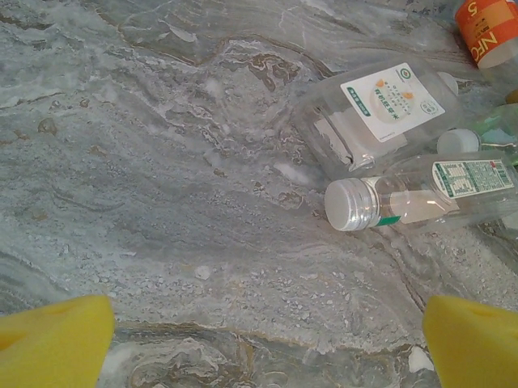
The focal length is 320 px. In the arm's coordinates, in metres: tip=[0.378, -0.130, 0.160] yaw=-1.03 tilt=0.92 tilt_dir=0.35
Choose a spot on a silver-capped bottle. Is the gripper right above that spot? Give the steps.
Silver-capped bottle: at (405, 198)
Going straight down, the gripper lands at: (217, 333)
Offset right in the image ≈ 0.132 m
Offset up in the image ≈ 0.093 m
Image right, in the arm's axes = (cos(yaw), sin(yaw)) = (cos(-1.03), sin(-1.03)) = (0.515, -0.857)
Image up, in the arm's axes = (-sin(yaw), cos(yaw)) = (0.857, 0.515)
Move = offset right * image right + offset up * image up = 0.132 * (0.515, -0.857) + 0.093 * (0.857, 0.515) = (0.148, -0.065) m
Goal = tip + move = (0.378, -0.130) + (0.148, -0.065) = (0.526, -0.195) m
Distance to move = sqrt(0.148^2 + (-0.065)^2) = 0.162 m
Lined up (within 0.02 m)? 0.162 >= 0.02, so no
